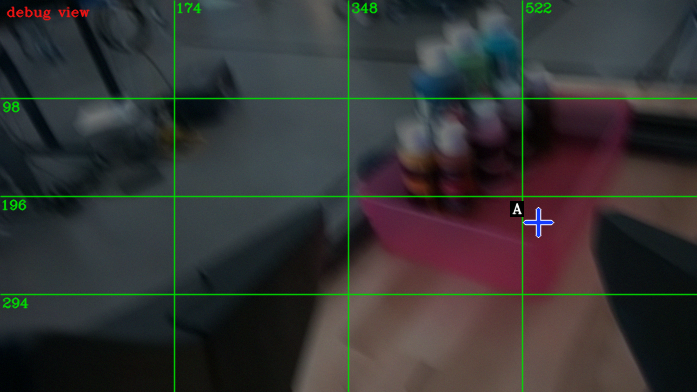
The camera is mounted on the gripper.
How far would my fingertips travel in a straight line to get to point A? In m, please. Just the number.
0.383
